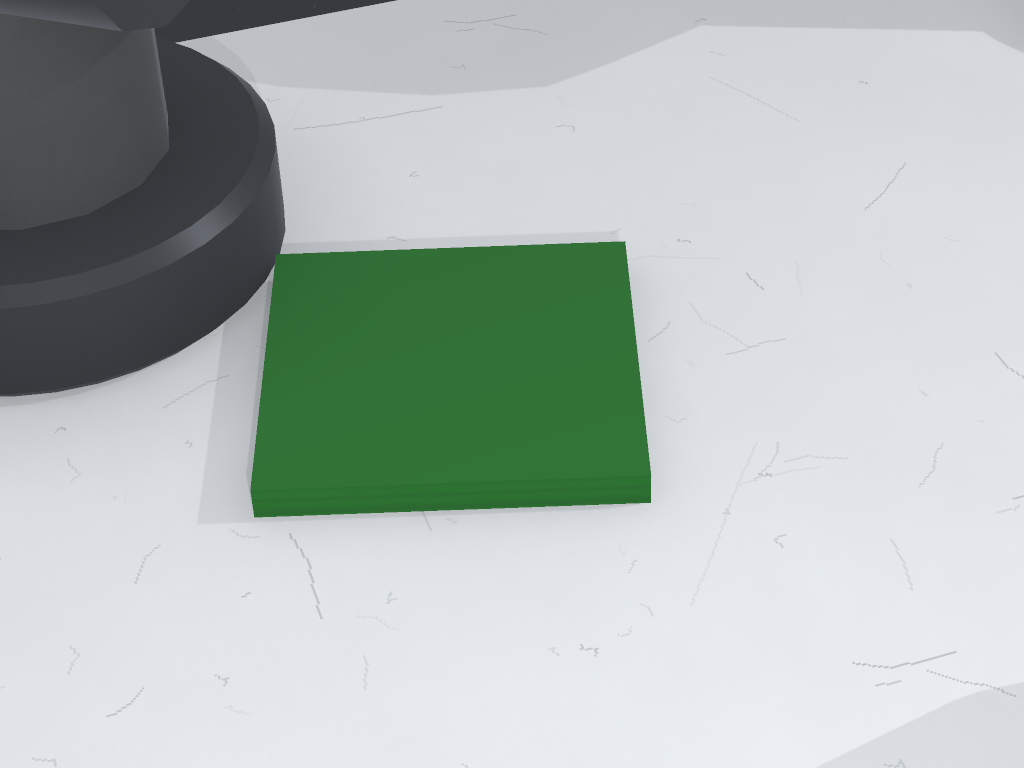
Relative to the camera, the tile at (450, 382) sits at a depth of 52 centimeters.
Between the surface at (71, 74) and the surface at (420, 187), the nearer to the camera turns out to be the surface at (71, 74).
The camera depth at the surface at (306, 514) is 50 centimeters.
The surface at (247, 414) lies at roughly 53 centimeters from the camera.
The distance separating the tile at (450, 382) and the surface at (71, 74) is roughly 12 centimeters.
Comparing how far the surface at (402, 331) and the surface at (713, 53) are from the camera, the farther is the surface at (713, 53).
The distance from the camera to the surface at (295, 141) comes out to 63 centimeters.
